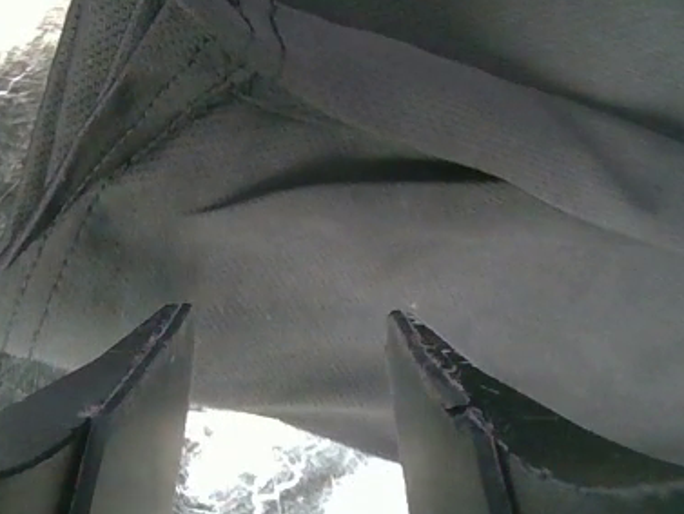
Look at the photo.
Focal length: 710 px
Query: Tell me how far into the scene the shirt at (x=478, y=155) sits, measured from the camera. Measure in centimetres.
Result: Somewhere near 13.6cm.
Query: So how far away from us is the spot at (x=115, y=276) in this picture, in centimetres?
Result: 15.8cm, roughly.
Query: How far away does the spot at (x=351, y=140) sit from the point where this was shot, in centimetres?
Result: 14.1cm.
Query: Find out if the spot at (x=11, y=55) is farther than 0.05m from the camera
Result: Yes.
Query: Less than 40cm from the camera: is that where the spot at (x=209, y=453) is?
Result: Yes.
